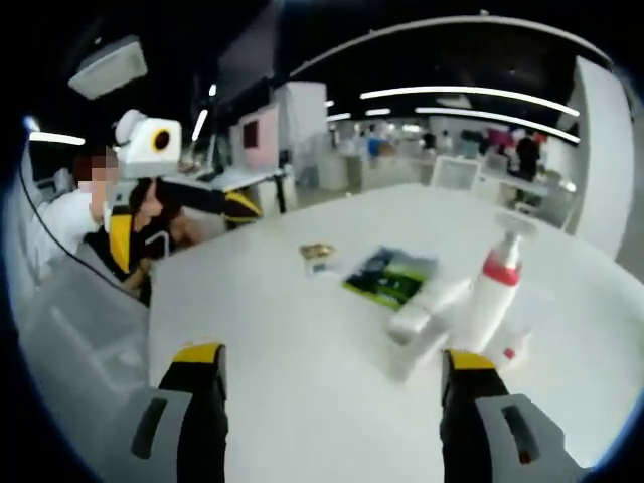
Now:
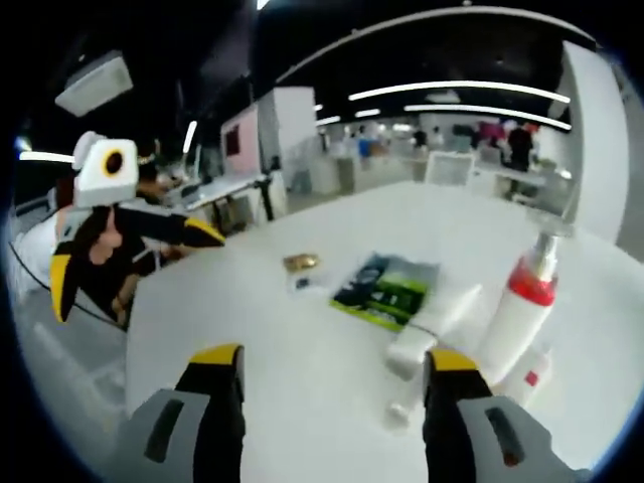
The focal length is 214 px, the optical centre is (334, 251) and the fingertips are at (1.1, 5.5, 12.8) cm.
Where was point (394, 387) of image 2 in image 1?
[393, 352]
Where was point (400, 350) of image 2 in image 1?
[400, 323]
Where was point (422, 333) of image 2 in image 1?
[418, 310]
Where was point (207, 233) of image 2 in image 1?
[247, 207]
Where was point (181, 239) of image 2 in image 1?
[222, 211]
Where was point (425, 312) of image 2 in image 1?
[421, 295]
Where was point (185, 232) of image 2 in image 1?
[226, 205]
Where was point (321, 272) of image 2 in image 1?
[335, 259]
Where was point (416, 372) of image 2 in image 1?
[412, 339]
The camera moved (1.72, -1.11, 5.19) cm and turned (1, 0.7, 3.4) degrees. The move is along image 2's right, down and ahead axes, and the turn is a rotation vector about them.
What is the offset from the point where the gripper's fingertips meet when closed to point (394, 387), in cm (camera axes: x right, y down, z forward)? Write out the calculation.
Match in image 1: (393, 352)
Lens distortion: too large to triangulate
Depth by eye ~ 16.8 cm
Right of the camera ~ 5.6 cm
Down from the camera ~ 12.9 cm
From the fingertips = (right, down, depth) - fingertips = (5.6, 12.9, 16.8) - (1.1, 5.5, 12.8) = (4.5, 7.4, 4.0) cm
Is that point where the fingertips would close? no
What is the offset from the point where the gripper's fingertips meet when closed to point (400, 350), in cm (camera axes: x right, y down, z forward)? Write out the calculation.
Match in image 1: (400, 323)
Lens distortion: too large to triangulate
Depth by eye ~ 18.2 cm
Right of the camera ~ 6.3 cm
Down from the camera ~ 9.5 cm
From the fingertips = (right, down, depth) - fingertips = (6.3, 9.5, 18.2) - (1.1, 5.5, 12.8) = (5.2, 4.0, 5.4) cm
Is that point where the fingertips would close? no
